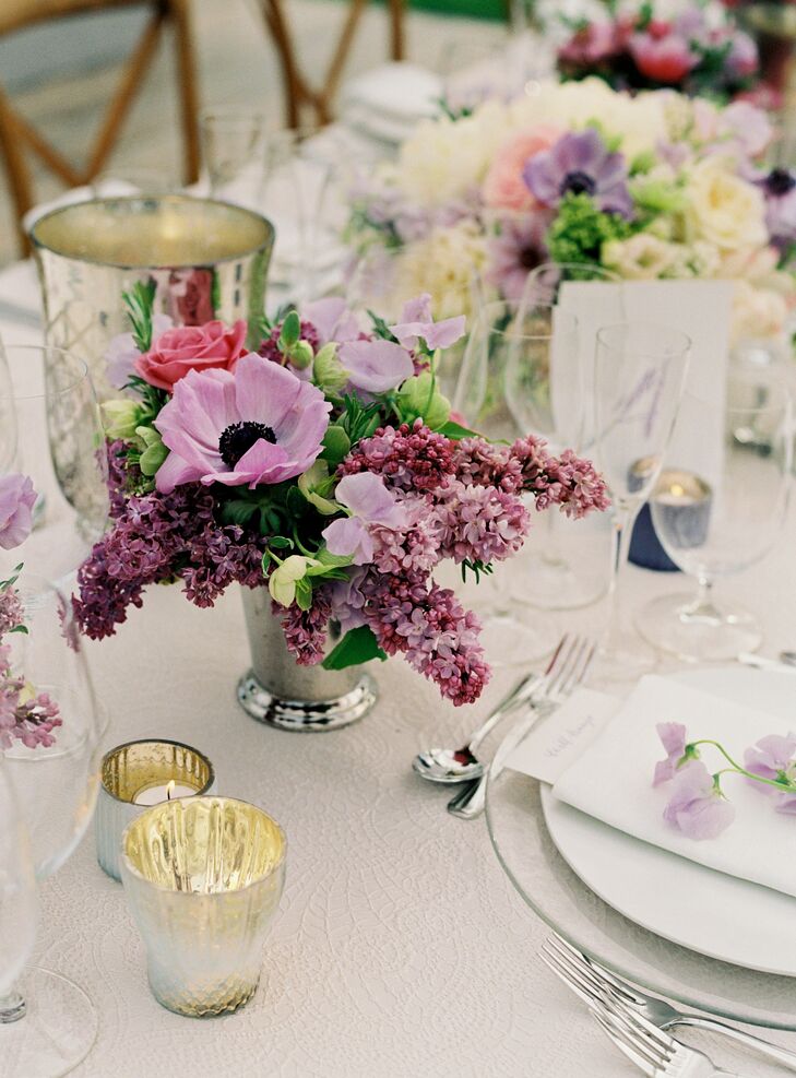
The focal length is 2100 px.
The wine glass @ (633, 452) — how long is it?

19.1 cm

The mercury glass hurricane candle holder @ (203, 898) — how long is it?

9.6 cm

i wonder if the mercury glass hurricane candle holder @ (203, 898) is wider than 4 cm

yes

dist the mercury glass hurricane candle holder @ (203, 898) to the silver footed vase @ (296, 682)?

23.1 cm

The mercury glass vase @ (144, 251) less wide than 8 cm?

no

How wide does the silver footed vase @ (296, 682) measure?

8.1 cm

